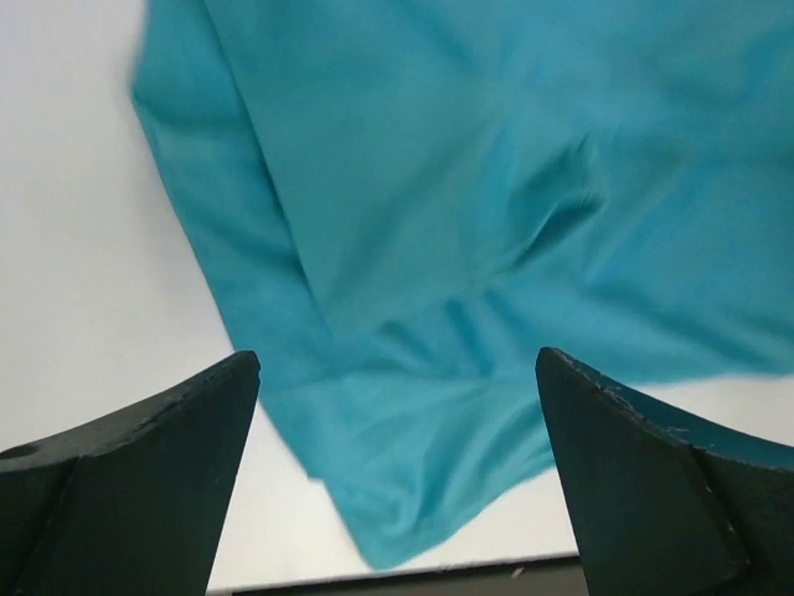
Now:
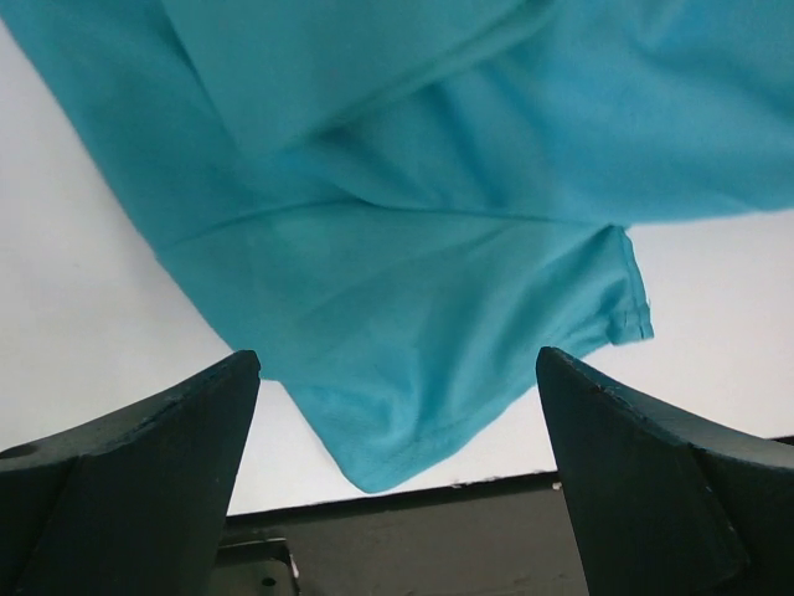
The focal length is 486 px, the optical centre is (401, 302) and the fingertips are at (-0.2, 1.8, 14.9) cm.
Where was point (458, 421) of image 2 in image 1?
[448, 518]
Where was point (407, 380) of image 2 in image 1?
[414, 486]
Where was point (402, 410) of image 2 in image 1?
[408, 507]
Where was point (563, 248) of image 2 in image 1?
[527, 402]
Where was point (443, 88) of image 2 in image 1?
[459, 305]
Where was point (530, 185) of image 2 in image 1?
[507, 362]
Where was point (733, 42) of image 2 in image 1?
[637, 282]
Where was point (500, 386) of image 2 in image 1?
[479, 494]
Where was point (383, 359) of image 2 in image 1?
[399, 470]
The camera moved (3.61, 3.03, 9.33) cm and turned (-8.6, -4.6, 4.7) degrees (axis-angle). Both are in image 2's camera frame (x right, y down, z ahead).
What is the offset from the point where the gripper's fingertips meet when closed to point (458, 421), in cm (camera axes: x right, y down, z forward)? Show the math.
In image 1: (448, 518)
Lens distortion: small
With the camera's turn undone = (448, 518) rotated by (8.6, 4.6, -4.7) degrees = (498, 432)
Shift in x = 498 - 458 = 40 px
Pixels from centre = 498 - 401 = 97 px
Depth = (focal length × move right - pixels from centre × move ahead) / shift = (486 × 3.61 - 97 × 9.33) / 40 = (1754.46 - 905.01) / 40 = 849.45 / 40 = 21.2 cm
Right of the camera = (x - centre x) × depth / focal length = (458 - 401) × 21.2 / 486 = 2.5 cm
Down from the camera = (y - centre y) × depth / focal length = (421 - 302) × 21.2 / 486 = 5.2 cm
Offset = (right, down, depth) - fingertips = (2.5, 5.2, 21.2) - (-0.2, 1.8, 14.9) = (2.7, 3.4, 6.3) cm
Is that point where the fingertips would close? no
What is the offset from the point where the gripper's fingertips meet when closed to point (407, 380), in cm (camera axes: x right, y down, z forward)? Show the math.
In image 1: (414, 486)
Lens distortion: small
With the camera's turn undone = (414, 486) rotated by (8.6, 4.6, -4.7) degrees = (463, 404)
Shift in x = 463 - 407 = 56 px
Pixels from centre = 463 - 401 = 62 px
Depth = (focal length × move right - pixels from centre × move ahead) / shift = (486 × 3.61 - 62 × 9.33) / 56 = (1754.46 - 578.46) / 56 = 1176 / 56 = 21.0 cm
Right of the camera = (x - centre x) × depth / focal length = (407 - 401) × 21.0 / 486 = 0.3 cm
Down from the camera = (y - centre y) × depth / focal length = (380 - 302) × 21.0 / 486 = 3.4 cm
Offset = (right, down, depth) - fingertips = (0.3, 3.4, 21.0) - (-0.2, 1.8, 14.9) = (0.5, 1.6, 6.1) cm
Is that point where the fingertips would close? no
